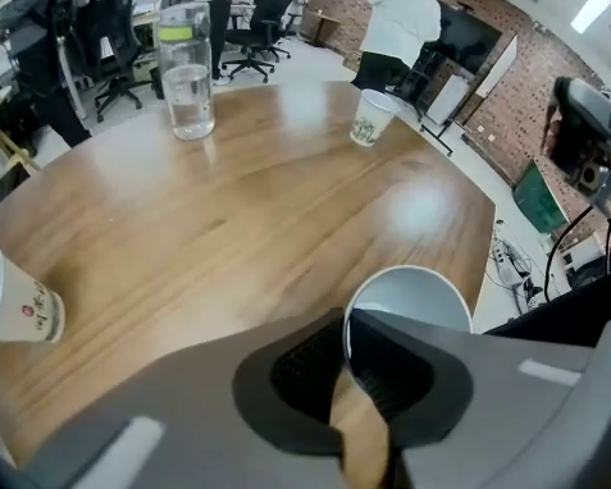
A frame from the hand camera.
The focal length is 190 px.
Need the farther of the surface at (249, 140) and the surface at (349, 39) from the camera. -> The surface at (349, 39).
From this vantage point, how far off is the surface at (305, 39), in m? A rough figure will do. -> About 3.1 metres.
Find the depth of the surface at (422, 59). Answer in m. A rough figure will do. -> About 1.8 metres.
Based on this photo, what's the distance between the surface at (305, 39) and the surface at (349, 39), in m? A rough figure will do. -> About 1.1 metres.
Determine whether the surface at (451, 109) is located at a distance greater than 0.9 metres from the camera. -> Yep.
please estimate depth for the surface at (474, 82)
Answer in m. A rough figure will do. -> About 1.6 metres.
